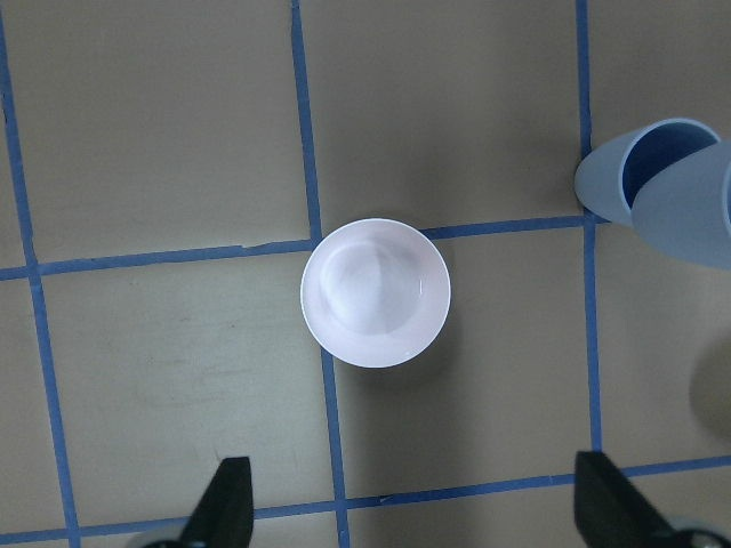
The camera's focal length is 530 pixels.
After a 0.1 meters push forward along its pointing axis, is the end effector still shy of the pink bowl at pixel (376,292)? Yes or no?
Yes.

